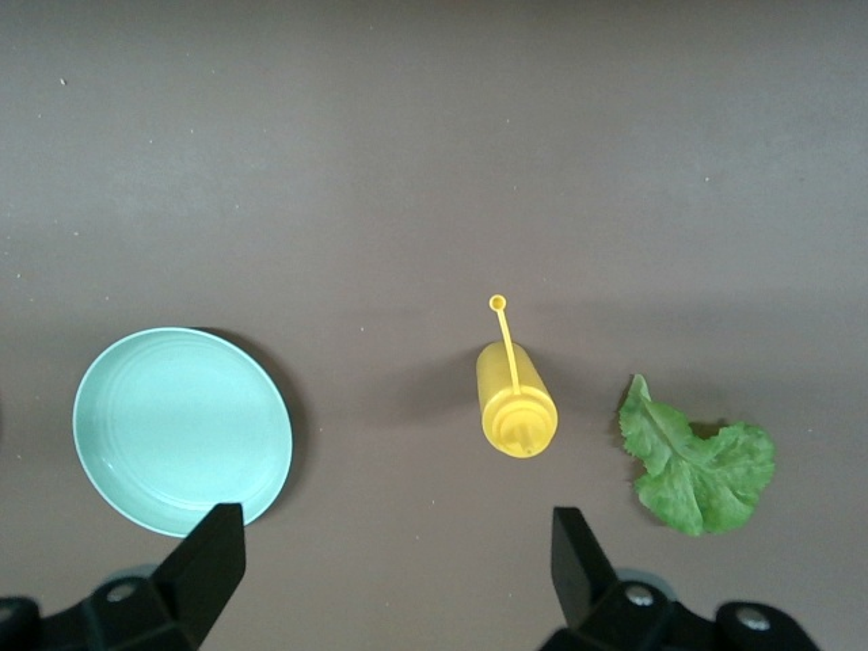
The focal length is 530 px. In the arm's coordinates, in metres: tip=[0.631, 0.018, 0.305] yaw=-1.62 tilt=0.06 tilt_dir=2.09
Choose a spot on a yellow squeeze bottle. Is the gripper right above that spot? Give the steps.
Yellow squeeze bottle: pixel (517, 406)
Going straight down, the gripper lands at: (437, 345)
Offset right in the image ≈ 0.054 m
Offset up in the image ≈ -0.011 m
Image right, in the arm's axes = (cos(yaw), sin(yaw)) = (cos(-1.62), sin(-1.62)) = (-0.049, -0.999)
Image up, in the arm's axes = (-sin(yaw), cos(yaw)) = (0.999, -0.049)
Move = offset right × image right + offset up × image up = 0.054 × (-0.049, -0.999) + (-0.011) × (0.999, -0.049) = (-0.014, -0.053) m
Goal = tip + move = (0.631, 0.018) + (-0.014, -0.053) = (0.617, -0.035) m
Distance to move = √((-0.014)² + (-0.053)²) = 0.055 m
Lined up (within 0.02 m)? 0.055 ≥ 0.02, so no
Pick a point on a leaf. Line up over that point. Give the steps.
Leaf: pixel (703, 484)
Going straight down, the gripper lands at: (437, 345)
Offset right in the image ≈ 0.239 m
Offset up in the image ≈ -0.127 m
Image right, in the arm's axes = (cos(yaw), sin(yaw)) = (cos(-1.62), sin(-1.62)) = (-0.049, -0.999)
Image up, in the arm's axes = (-sin(yaw), cos(yaw)) = (0.999, -0.049)
Move = offset right × image right + offset up × image up = 0.239 × (-0.049, -0.999) + (-0.127) × (0.999, -0.049) = (-0.139, -0.233) m
Goal = tip + move = (0.631, 0.018) + (-0.139, -0.233) = (0.492, -0.215) m
Distance to move = √((-0.139)² + (-0.233)²) = 0.271 m
Already lined up (within 0.02 m)? 0.271 ≥ 0.02, so no
